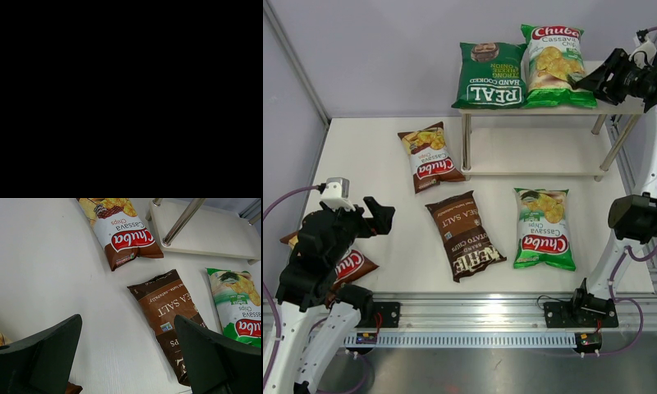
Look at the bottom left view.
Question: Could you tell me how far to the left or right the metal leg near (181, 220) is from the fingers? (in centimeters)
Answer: right 12.4 cm

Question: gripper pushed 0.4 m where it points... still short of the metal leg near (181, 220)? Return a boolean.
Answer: false

